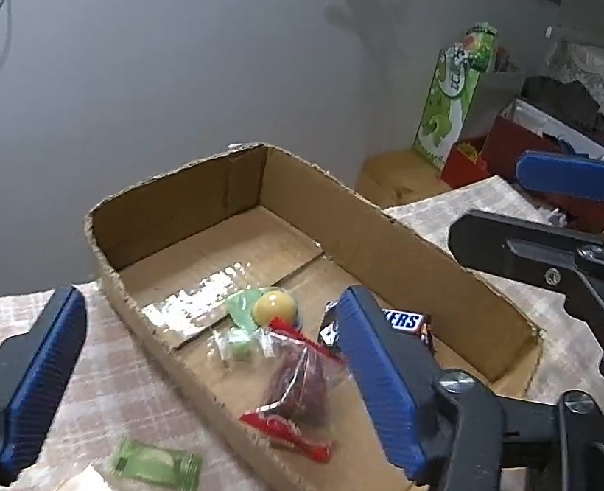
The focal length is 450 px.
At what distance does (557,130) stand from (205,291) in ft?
2.783

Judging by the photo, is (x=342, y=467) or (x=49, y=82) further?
(x=49, y=82)

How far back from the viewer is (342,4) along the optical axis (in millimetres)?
660

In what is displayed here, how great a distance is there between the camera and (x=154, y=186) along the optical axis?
0.933 ft

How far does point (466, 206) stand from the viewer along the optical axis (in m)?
0.435

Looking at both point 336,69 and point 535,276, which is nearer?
point 535,276

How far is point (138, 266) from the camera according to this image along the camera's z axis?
30.1 cm

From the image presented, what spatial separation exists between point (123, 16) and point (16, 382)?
0.571m

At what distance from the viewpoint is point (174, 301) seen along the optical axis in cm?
28.8

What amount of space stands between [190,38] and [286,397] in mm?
530

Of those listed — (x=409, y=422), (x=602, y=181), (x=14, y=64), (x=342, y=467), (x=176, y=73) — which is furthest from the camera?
(x=176, y=73)

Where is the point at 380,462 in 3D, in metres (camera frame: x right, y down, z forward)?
(0.048, 0.122, 0.233)

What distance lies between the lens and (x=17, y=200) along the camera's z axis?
0.595 m

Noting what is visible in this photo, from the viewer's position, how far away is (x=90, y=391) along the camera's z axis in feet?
0.765

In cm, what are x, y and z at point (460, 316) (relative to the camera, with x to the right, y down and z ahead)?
(10.6, 4.9, 28.6)

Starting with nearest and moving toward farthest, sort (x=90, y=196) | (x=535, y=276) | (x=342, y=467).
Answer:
(x=535, y=276) → (x=342, y=467) → (x=90, y=196)

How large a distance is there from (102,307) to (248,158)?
154mm

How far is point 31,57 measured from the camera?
0.474 m

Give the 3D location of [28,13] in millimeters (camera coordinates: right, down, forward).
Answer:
(-336, -285, 435)

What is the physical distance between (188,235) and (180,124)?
38.3 centimetres

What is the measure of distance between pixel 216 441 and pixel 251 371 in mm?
49

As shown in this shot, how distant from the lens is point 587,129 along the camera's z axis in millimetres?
878

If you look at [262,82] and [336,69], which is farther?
[336,69]
